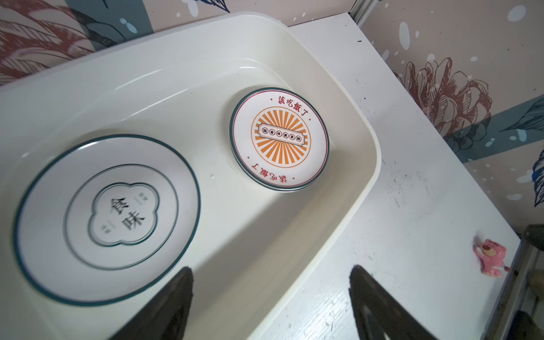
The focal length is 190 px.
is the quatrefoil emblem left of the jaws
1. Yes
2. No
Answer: 1
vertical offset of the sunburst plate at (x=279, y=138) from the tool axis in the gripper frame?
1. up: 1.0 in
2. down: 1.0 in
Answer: 2
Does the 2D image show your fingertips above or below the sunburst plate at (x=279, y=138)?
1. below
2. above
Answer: 1
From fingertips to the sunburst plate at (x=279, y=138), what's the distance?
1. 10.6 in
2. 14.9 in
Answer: 1
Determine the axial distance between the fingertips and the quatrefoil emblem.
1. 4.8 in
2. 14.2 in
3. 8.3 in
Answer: 1
